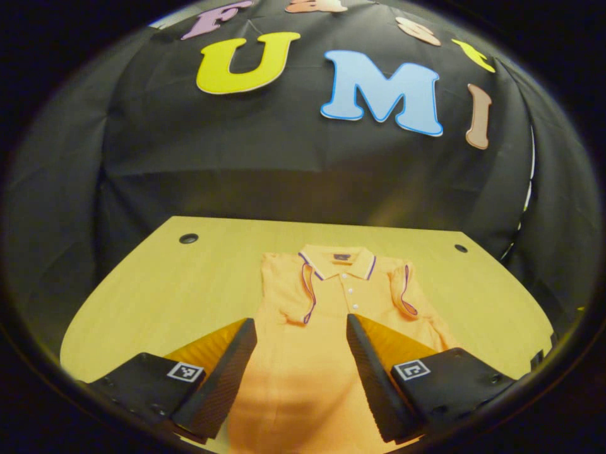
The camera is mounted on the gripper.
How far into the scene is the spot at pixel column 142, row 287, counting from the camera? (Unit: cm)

30 cm

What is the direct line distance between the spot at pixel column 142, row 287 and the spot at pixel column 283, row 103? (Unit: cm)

64 cm

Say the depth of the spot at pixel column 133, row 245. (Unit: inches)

28 in

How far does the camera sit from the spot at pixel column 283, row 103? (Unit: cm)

48 cm

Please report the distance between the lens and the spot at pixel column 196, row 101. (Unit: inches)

18 in

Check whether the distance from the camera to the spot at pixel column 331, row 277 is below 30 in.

yep

